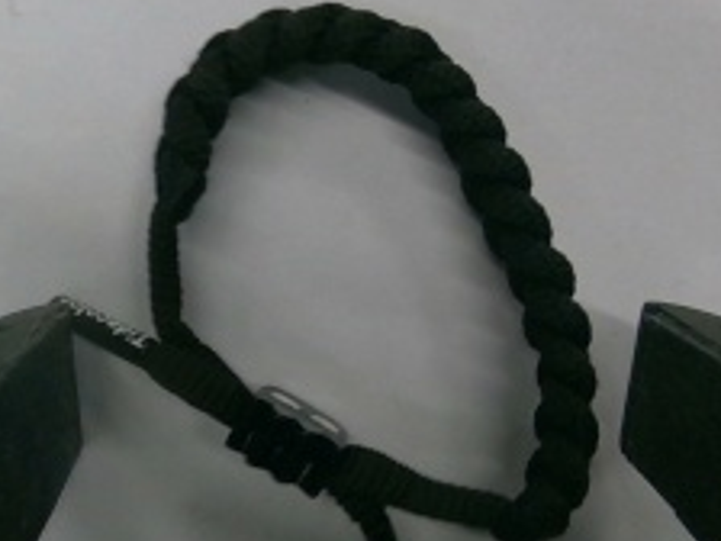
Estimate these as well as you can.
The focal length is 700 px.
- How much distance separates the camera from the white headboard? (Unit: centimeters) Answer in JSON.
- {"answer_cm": null}
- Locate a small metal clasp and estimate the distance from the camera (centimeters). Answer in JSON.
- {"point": [297, 407], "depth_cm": 10.7}
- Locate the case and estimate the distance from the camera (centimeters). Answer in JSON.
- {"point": null, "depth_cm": null}
